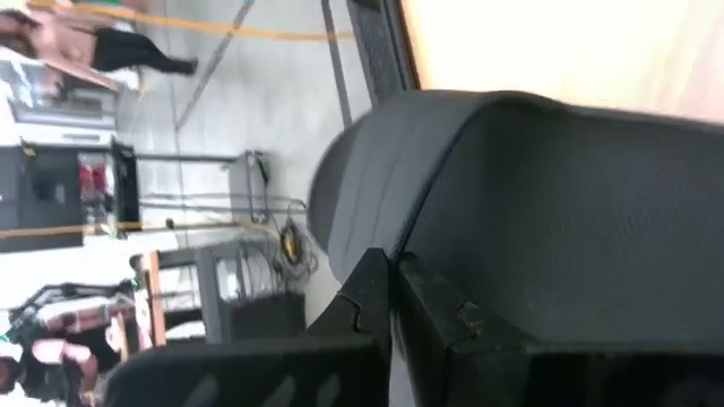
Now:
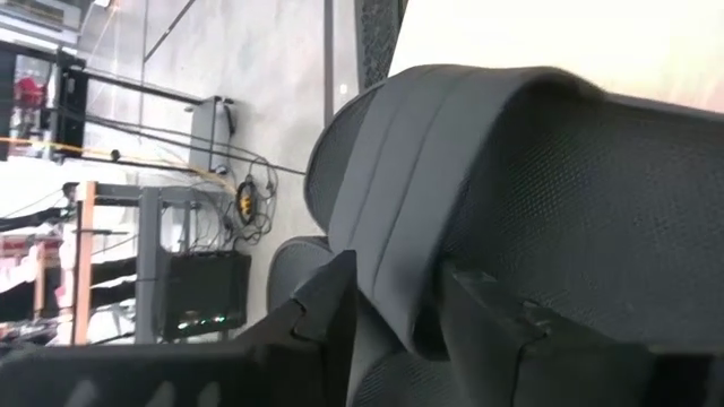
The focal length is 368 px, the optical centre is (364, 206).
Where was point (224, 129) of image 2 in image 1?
[259, 180]
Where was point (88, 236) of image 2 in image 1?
[158, 301]
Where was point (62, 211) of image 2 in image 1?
[133, 283]
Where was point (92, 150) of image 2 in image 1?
[149, 223]
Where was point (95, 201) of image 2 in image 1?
[159, 268]
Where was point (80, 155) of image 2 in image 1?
[141, 228]
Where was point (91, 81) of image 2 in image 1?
[138, 163]
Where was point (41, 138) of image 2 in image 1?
[106, 221]
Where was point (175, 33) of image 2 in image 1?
[201, 101]
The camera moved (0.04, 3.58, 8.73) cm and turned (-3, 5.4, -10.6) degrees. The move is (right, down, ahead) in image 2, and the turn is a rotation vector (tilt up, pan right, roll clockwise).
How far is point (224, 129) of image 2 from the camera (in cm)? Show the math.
Same point in image 1: (259, 180)
Lens distortion: small
Corrected for the turn = (259, 180) rotated by (3, -5.4, 10.6) degrees = (228, 137)
Disparity in y = 137 - 129 = 8 px, too small to triangulate
Depth by eye ≈ 249.6 cm
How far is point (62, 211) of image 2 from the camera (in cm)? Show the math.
Same point in image 1: (133, 283)
Lens distortion: small
Corrected for the turn = (133, 283) rotated by (3, -5.4, 10.6) degrees = (74, 218)
Disparity in x = 74 - 62 = 12 px
Pixels from centre = 74 - 364 = -290 px
Depth = (focal length · move right - pixels from centre · move ahead) / disparity = (368 · 0.04 - (-290) · 8.73) / 12 = (14.72 - (-2531.7)) / 12 = 2546.42 / 12 = 212.2 cm
